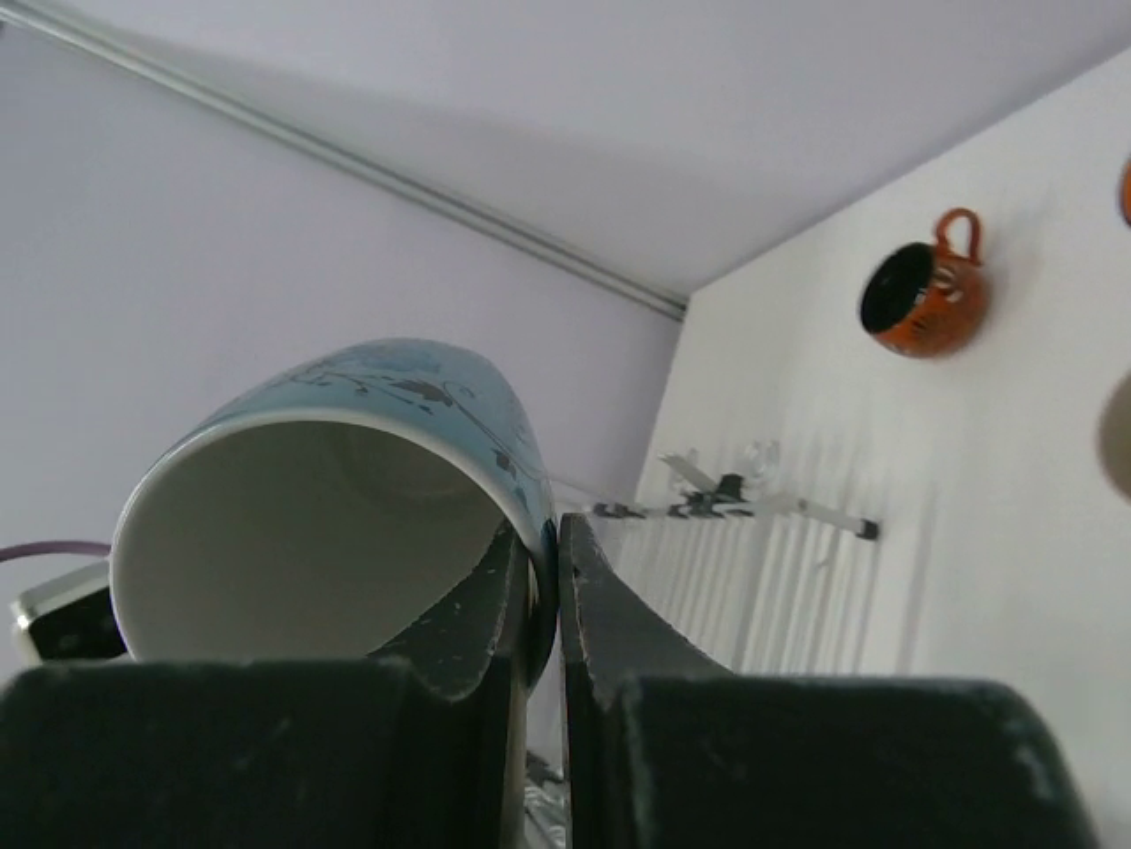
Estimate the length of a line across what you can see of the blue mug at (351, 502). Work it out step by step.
True size ≈ 7.4 cm
Endpoints: (133, 492), (553, 513)
Size in pixels = √((553 - 133)² + (513 - 492)²) = 421 px
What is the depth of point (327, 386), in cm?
12.0
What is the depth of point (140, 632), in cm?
12.6
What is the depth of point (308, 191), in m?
0.90
